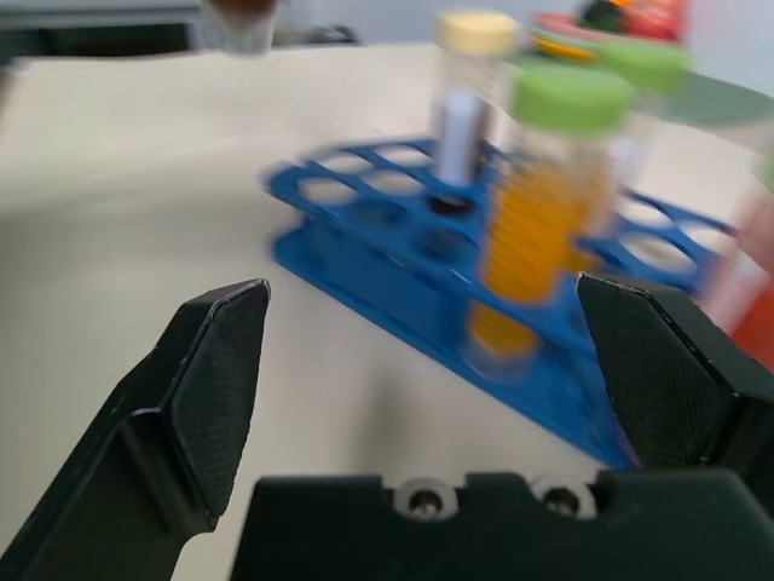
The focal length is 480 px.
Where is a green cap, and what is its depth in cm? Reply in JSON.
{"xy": [560, 99], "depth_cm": 12.7}
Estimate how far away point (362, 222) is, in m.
0.211
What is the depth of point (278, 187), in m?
0.232
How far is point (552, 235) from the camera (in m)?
0.154
